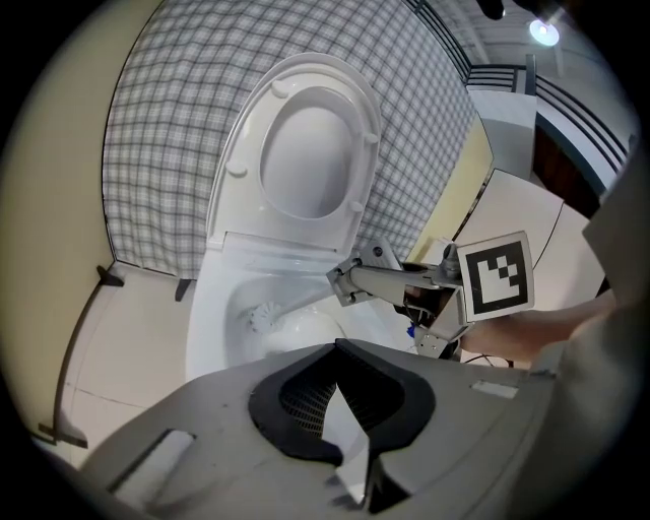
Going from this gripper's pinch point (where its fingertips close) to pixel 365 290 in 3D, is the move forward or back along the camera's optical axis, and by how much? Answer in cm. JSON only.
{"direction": "forward", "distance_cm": 6.7}

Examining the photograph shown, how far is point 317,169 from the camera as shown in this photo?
0.360 m

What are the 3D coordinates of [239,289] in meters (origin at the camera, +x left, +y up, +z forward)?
(0.165, -0.054, 0.262)

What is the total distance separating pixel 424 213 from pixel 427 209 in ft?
0.125

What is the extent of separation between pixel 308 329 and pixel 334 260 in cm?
21.0

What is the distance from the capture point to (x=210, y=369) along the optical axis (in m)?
0.128

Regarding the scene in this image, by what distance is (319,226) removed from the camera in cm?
38.4

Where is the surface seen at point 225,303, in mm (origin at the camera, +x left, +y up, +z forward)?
(162, -67, 215)

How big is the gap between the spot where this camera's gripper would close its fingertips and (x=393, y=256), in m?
0.112

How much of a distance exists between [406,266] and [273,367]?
8.03 inches

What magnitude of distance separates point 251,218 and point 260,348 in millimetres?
318

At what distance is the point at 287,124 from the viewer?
282mm

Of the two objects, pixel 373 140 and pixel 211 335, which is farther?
pixel 373 140

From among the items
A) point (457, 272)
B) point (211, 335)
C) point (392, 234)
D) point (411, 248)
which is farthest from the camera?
point (411, 248)

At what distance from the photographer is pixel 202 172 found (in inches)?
15.82

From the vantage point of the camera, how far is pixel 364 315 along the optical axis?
33.0 centimetres

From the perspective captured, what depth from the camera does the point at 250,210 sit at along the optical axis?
0.296 metres

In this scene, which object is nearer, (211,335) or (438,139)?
(211,335)

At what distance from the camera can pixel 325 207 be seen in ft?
1.292

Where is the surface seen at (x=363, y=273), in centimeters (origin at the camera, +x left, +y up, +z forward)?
(-4.2, -1.5, 17.8)

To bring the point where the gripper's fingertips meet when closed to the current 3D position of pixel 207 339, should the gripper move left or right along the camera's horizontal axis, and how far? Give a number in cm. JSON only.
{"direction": "left", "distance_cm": 16.1}

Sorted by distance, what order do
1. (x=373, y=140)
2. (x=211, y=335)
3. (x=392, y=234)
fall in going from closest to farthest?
1. (x=211, y=335)
2. (x=373, y=140)
3. (x=392, y=234)

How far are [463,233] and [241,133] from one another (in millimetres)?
2039

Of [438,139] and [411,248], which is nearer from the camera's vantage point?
[438,139]

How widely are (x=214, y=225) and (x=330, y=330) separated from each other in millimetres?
382

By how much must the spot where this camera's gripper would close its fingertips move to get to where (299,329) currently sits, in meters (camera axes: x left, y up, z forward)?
(0.087, -0.138, 0.293)

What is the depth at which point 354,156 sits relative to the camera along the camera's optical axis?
34.7cm
